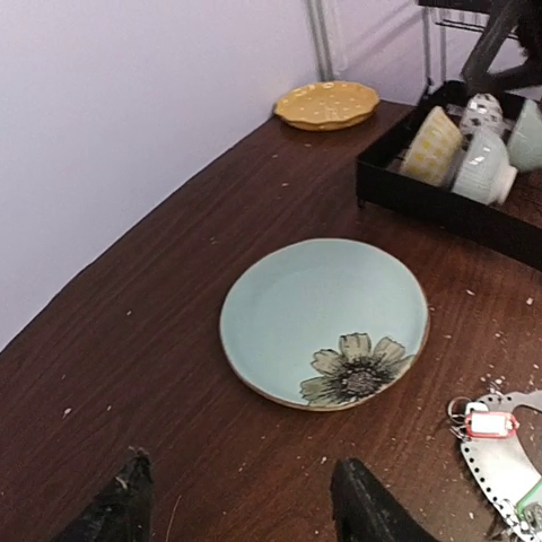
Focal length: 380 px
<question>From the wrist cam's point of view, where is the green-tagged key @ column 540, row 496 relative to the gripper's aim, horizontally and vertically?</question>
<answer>Right 23.3 cm; down 14.9 cm</answer>
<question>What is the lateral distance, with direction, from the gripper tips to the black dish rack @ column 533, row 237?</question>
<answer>Right 28.1 cm</answer>
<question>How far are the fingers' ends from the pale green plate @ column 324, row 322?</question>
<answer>About 27.8 cm</answer>
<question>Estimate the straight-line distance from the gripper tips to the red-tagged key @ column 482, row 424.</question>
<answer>About 26.0 cm</answer>
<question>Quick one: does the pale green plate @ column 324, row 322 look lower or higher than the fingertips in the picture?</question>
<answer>Higher</answer>
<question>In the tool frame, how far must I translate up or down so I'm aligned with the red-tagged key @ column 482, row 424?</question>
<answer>Down 12.3 cm</answer>
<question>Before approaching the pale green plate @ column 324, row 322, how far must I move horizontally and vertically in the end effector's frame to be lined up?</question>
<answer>Right 7.7 cm; down 9.9 cm</answer>
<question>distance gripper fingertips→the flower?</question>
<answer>About 24.3 cm</answer>
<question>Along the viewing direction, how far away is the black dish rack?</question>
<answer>About 29.1 cm</answer>
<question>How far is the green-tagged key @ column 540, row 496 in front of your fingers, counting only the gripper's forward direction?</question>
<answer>About 5.1 cm</answer>
